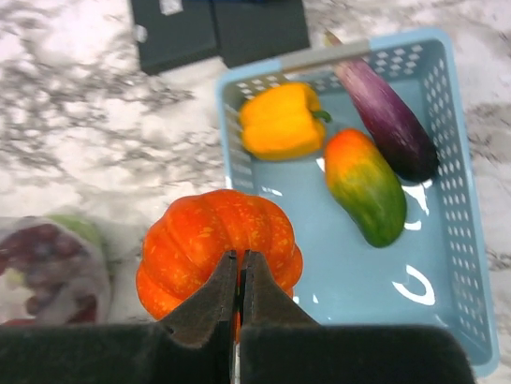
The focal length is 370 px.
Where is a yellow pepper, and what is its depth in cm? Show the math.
Pixel: (283, 126)
Edges: (242, 135), (323, 110)
Apparent span = sqrt((323 - 242)^2 + (135 - 110)^2) = 85 px
Actual span ≈ 8.5 cm
Distance from the camera = focal length * actual span / apparent span = 370 * 8.5 / 85 = 37.0 cm
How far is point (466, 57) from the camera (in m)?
0.38
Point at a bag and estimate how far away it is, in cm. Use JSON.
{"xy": [36, 270], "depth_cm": 34.4}
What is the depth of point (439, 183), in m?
0.37
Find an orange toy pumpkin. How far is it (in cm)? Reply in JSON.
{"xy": [201, 227], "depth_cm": 15.4}
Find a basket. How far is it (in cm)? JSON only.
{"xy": [426, 279], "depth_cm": 38.2}
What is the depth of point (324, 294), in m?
0.41
